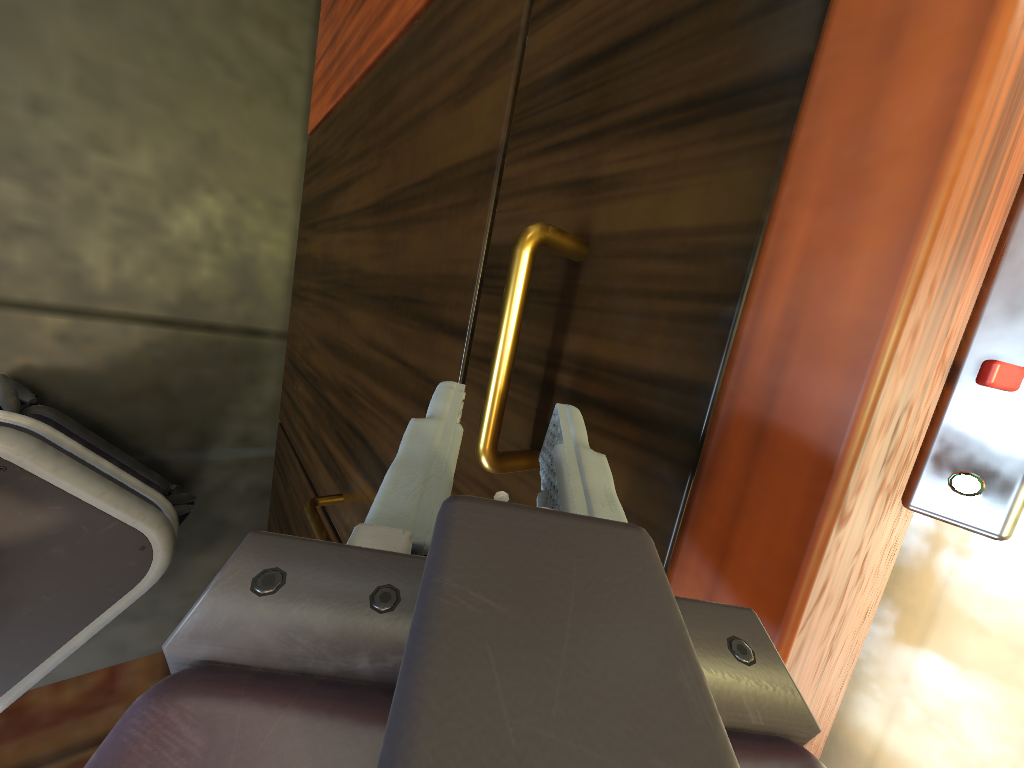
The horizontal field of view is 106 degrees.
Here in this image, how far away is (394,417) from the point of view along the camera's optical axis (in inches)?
15.06

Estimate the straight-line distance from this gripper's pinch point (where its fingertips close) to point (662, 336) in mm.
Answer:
79

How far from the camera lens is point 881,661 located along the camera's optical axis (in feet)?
1.933

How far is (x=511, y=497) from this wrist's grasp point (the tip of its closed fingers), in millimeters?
100

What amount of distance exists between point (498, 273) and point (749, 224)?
15.5cm

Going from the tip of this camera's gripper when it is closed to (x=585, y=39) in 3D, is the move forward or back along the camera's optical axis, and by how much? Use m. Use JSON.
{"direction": "forward", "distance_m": 0.055}

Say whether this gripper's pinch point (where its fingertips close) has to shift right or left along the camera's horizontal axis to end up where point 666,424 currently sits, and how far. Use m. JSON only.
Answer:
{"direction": "right", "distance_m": 0.070}

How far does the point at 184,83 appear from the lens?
72.8 cm

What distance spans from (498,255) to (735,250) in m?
0.155

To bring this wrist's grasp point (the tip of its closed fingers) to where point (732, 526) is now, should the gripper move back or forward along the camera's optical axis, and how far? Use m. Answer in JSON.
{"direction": "back", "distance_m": 0.032}

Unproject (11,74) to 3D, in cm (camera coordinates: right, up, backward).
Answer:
(-79.4, 49.1, -61.0)

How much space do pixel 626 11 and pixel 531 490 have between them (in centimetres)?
25.6

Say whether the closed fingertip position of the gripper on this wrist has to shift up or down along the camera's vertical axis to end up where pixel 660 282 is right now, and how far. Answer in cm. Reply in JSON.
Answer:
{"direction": "up", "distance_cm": 6.1}

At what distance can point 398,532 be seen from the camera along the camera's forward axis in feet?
0.267

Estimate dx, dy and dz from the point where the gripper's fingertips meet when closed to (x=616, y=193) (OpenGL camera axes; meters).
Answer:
(0.055, 0.110, -0.034)

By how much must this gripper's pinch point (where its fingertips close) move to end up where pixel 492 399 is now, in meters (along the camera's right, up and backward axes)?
(-0.006, 0.008, -0.033)

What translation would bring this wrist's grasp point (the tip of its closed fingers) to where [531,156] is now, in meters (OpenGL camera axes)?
(0.015, 0.159, -0.085)

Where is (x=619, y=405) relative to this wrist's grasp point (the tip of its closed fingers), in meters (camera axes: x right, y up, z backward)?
(0.055, 0.005, -0.026)

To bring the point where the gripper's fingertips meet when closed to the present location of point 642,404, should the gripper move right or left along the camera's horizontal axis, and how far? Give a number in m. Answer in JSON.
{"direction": "right", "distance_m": 0.062}

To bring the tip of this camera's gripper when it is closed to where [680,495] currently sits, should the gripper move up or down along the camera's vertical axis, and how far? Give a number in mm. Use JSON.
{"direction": "down", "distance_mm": 31}
